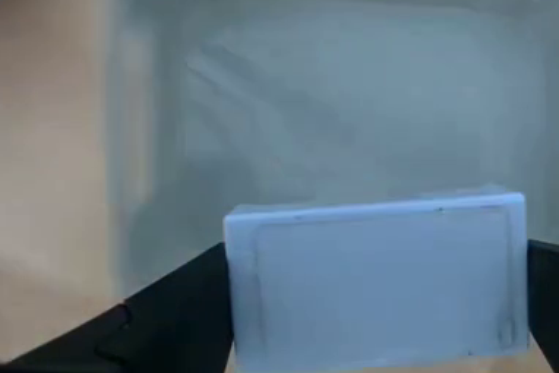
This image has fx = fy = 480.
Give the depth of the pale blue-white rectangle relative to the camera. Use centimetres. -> 9.7 centimeters from the camera.
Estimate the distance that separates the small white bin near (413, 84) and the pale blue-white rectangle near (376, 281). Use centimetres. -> Looks like 14.9 centimeters.
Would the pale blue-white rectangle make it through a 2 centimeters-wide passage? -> no
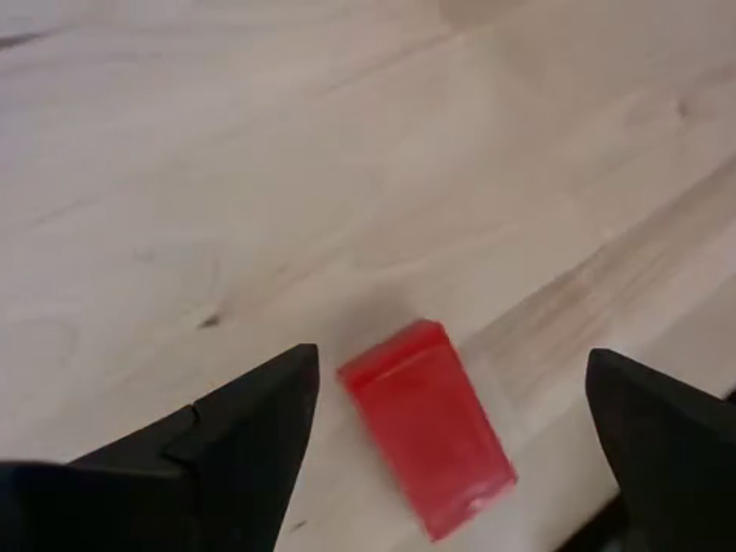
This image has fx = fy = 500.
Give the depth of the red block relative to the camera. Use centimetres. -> 15.2 centimeters from the camera.
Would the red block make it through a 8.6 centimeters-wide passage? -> yes
